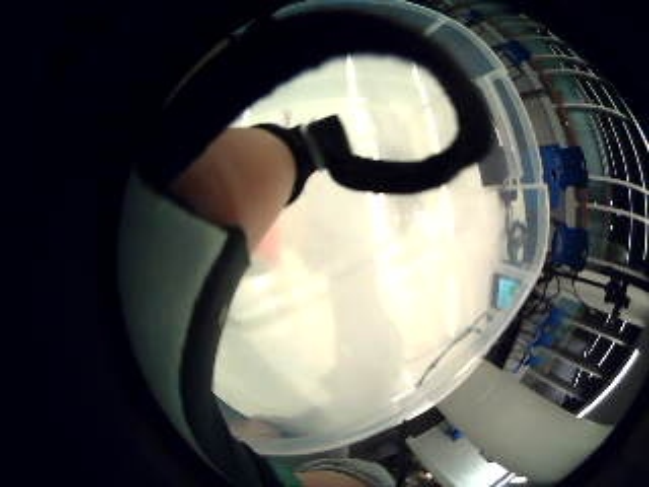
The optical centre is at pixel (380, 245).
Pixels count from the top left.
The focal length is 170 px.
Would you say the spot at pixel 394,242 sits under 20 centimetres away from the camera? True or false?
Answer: false
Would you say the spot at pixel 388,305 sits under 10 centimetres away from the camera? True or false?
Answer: false
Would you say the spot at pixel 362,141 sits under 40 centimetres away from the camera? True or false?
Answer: true
